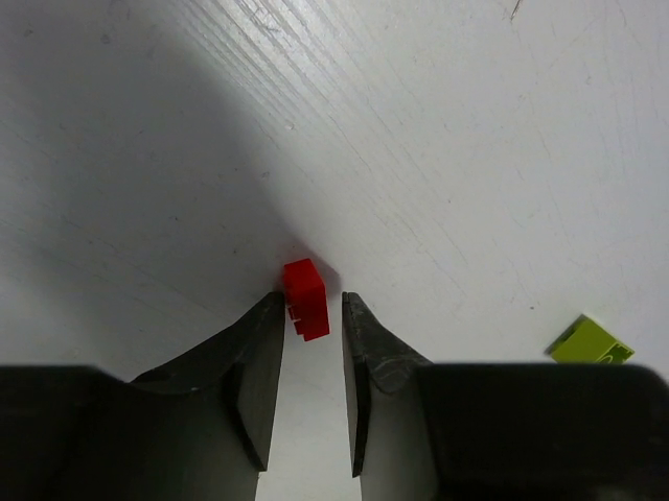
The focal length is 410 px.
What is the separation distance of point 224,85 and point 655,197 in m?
0.213

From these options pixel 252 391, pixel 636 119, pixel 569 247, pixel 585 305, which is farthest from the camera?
pixel 585 305

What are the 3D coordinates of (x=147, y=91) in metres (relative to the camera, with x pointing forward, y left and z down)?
(0.100, 0.044, -0.040)

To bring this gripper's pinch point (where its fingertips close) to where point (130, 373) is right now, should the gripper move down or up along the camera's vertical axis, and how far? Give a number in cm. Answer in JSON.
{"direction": "down", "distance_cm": 2.6}

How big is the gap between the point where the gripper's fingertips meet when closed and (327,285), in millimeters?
10

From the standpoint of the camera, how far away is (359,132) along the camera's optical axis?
0.126m

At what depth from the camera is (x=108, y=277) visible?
0.404ft

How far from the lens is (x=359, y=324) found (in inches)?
4.23

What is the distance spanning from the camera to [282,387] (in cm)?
18.0

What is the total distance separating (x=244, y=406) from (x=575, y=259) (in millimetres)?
191

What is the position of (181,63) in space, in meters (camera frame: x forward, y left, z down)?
(0.099, 0.035, -0.047)

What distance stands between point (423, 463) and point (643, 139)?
19.9cm

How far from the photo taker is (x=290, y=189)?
0.129 meters

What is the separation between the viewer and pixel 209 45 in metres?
0.100

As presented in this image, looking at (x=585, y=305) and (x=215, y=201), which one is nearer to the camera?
(x=215, y=201)

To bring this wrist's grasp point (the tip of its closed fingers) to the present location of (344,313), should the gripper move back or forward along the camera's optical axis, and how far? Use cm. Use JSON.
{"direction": "back", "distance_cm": 2.2}

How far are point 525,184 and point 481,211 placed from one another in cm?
2.1

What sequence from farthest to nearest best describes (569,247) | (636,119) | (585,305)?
(585,305)
(569,247)
(636,119)

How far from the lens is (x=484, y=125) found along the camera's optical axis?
141 mm

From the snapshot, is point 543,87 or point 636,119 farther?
point 636,119

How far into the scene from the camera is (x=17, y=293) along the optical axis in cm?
11.6

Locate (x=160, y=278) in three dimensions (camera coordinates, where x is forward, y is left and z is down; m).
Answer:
(0.130, 0.053, 0.008)

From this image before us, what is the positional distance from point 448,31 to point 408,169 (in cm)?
4.3

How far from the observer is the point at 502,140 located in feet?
0.484

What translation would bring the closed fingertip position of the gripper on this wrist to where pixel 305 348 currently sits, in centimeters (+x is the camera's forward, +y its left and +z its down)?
(2.2, 0.3, 2.2)

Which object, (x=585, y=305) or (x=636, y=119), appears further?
(x=585, y=305)

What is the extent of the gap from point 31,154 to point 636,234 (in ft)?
0.856
